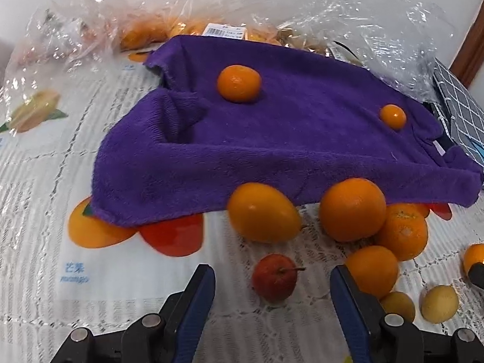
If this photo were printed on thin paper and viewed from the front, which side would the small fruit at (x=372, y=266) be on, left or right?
right
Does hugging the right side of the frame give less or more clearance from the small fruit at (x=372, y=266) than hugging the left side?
less
